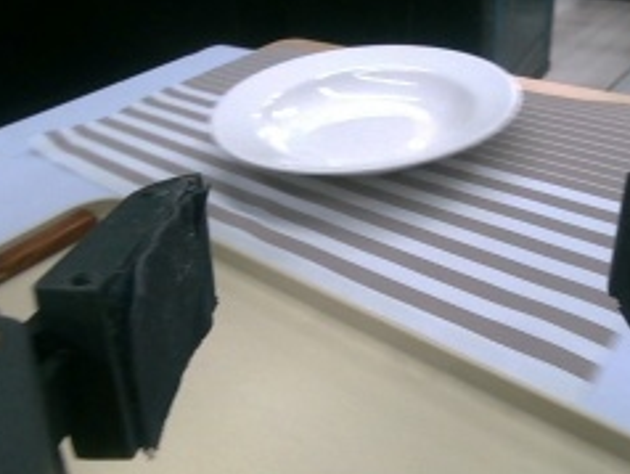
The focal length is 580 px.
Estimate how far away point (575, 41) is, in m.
2.640
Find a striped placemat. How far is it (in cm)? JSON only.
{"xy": [461, 242], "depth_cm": 31.5}
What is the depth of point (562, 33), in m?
2.749
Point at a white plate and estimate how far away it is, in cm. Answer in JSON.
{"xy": [371, 109], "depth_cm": 45.0}
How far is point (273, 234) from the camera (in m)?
0.335
